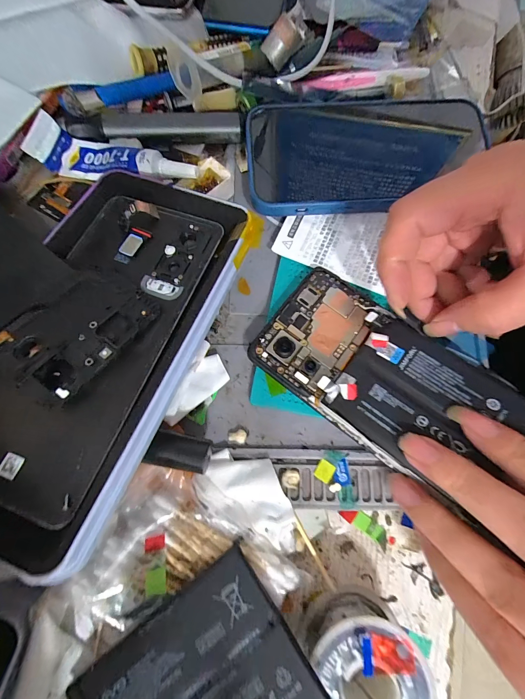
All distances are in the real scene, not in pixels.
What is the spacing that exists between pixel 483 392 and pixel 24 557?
213 mm

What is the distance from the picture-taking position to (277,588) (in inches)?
5.52

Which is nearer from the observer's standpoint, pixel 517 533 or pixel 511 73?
pixel 517 533

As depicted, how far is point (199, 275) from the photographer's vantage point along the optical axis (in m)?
0.160

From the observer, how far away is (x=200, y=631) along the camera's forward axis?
12.9cm

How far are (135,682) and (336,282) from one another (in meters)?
0.212

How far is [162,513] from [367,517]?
11.0 centimetres

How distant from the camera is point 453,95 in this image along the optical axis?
0.252 m

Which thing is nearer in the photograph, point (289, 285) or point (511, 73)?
point (289, 285)

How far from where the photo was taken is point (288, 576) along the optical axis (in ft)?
0.479

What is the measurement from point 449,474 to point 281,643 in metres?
0.099

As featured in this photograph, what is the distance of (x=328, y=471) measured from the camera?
0.552 ft

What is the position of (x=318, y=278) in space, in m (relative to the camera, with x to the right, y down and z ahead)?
(0.034, -0.044, 0.189)

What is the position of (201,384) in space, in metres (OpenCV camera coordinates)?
(-0.035, 0.020, 0.175)

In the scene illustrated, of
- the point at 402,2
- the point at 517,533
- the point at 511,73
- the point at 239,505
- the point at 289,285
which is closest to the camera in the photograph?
the point at 517,533

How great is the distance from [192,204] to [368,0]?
0.221 meters

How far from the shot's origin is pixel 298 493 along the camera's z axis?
16.8cm

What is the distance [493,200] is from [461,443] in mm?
113

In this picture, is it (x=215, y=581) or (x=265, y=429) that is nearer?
(x=215, y=581)

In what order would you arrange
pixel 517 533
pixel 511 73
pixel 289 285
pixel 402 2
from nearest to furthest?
1. pixel 517 533
2. pixel 289 285
3. pixel 402 2
4. pixel 511 73

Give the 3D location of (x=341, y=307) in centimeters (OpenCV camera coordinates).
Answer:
(4.7, -2.5, 18.4)

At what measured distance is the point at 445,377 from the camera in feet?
0.533

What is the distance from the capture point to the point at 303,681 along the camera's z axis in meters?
0.120
